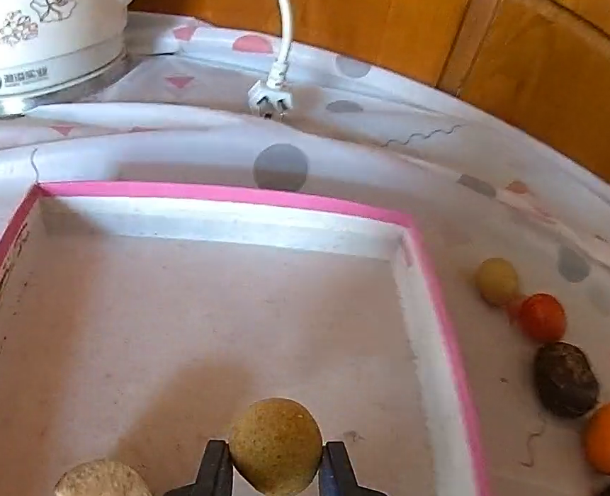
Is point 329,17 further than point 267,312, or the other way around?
point 329,17

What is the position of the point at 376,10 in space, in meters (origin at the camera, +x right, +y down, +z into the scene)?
(0.066, -0.216, 0.348)

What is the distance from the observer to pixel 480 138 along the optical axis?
0.348m

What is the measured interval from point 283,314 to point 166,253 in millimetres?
63

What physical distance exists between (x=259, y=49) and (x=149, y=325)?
0.286 m

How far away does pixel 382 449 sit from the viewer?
152 mm

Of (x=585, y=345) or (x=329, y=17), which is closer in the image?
(x=585, y=345)

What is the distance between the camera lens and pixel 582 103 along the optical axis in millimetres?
342

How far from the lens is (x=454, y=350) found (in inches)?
6.36

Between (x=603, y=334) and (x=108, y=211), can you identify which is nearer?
(x=108, y=211)

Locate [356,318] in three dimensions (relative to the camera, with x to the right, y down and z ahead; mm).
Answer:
(23, 31, 194)

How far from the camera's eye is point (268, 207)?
202 mm

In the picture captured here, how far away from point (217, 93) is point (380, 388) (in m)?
0.261

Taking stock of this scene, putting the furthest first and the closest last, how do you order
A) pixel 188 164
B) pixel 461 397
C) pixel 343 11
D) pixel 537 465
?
pixel 343 11
pixel 188 164
pixel 537 465
pixel 461 397

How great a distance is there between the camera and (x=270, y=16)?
0.370 m

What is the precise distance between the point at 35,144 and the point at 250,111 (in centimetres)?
15.5

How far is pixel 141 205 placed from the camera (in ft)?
0.632

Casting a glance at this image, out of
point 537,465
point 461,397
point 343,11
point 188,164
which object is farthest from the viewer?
point 343,11

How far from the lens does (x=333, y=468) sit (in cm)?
9.2

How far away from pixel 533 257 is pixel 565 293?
0.111ft

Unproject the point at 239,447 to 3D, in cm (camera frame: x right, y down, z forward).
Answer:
(-1.7, 5.1, 10.3)

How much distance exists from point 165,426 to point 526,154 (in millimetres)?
359

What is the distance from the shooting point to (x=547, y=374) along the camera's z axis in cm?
19.3
